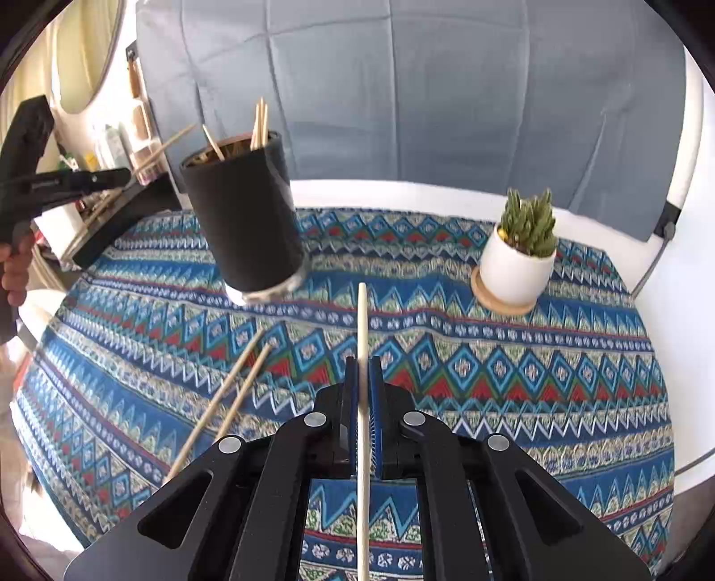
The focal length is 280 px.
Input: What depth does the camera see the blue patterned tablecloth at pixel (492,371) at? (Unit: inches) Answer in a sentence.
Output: From where the picture was taken, the blue patterned tablecloth at pixel (492,371) is about 8.6 inches away.
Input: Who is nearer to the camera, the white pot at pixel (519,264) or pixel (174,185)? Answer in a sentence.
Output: Of the white pot at pixel (519,264) and pixel (174,185), the one in front from the camera's view is the white pot at pixel (519,264).
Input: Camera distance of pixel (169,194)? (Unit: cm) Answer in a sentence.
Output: From where the picture was taken, pixel (169,194) is about 58.4 centimetres away.
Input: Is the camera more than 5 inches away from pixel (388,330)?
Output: yep
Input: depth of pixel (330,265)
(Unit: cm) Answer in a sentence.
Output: Pixel (330,265) appears at a camera distance of 32.7 centimetres.
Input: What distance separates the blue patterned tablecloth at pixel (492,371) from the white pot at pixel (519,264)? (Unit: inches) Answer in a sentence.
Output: The direct distance between the blue patterned tablecloth at pixel (492,371) and the white pot at pixel (519,264) works out to 3.9 inches.
